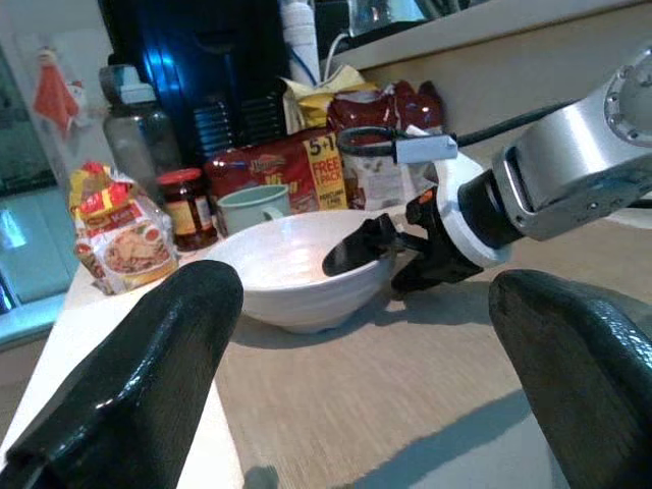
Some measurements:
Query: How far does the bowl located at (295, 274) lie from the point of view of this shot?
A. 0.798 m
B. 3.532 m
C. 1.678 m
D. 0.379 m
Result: D
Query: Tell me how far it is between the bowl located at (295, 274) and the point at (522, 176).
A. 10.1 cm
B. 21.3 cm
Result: B
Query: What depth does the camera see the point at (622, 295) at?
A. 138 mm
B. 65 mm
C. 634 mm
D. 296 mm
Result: D
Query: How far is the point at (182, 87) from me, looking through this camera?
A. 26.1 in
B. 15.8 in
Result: A
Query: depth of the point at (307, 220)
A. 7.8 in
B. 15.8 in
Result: B
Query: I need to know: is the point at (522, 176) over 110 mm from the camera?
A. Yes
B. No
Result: A
